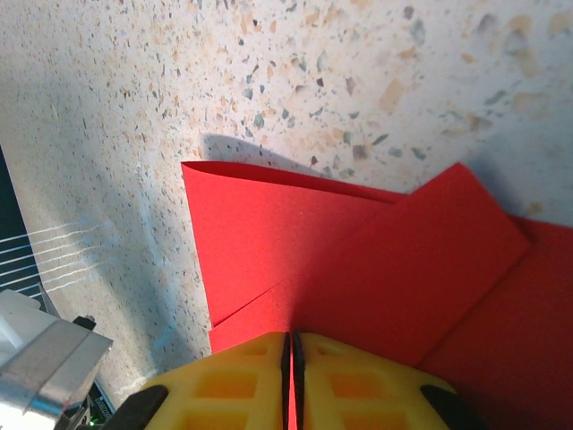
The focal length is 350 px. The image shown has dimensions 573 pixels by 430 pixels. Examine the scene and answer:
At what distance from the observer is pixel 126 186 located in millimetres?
160

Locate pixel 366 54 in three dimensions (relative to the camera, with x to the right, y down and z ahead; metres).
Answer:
(0.013, -0.028, 0.060)

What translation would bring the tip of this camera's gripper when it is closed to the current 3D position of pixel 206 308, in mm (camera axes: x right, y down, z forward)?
(-32, 0, 40)

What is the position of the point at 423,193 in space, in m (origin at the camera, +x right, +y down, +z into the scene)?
(0.022, -0.004, 0.057)

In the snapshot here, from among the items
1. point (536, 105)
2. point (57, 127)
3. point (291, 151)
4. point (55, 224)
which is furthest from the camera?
point (55, 224)

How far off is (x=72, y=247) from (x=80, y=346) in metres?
0.201

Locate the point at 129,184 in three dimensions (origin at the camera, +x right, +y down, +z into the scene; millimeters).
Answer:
(-71, -16, 157)

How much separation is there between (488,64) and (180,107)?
0.087 meters

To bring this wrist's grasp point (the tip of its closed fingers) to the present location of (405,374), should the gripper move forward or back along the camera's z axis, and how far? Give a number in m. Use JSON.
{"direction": "back", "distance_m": 0.028}

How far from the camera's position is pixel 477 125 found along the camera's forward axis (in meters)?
0.050

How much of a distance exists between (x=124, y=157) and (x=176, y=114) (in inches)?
2.17

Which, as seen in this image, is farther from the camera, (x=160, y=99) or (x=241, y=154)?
(x=160, y=99)

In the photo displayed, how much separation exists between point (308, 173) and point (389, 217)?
0.072ft

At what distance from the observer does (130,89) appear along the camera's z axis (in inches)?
5.12

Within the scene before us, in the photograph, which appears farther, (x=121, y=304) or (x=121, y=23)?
(x=121, y=304)

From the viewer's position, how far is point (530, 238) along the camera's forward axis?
49mm

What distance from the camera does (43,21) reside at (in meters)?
0.185

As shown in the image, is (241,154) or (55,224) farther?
(55,224)

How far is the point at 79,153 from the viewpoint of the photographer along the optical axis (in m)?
0.202

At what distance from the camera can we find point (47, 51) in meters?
0.194

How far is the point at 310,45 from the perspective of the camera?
67 millimetres

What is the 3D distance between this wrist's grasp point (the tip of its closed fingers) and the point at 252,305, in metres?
0.017

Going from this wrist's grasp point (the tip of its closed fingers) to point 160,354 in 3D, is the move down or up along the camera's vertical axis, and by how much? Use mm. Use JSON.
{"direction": "down", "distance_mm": 40}

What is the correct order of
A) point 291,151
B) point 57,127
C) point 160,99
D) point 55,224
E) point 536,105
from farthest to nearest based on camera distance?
1. point 55,224
2. point 57,127
3. point 160,99
4. point 291,151
5. point 536,105

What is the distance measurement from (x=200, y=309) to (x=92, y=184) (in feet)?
0.374

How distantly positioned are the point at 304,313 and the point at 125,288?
6.20 inches

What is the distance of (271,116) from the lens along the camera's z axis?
80 mm
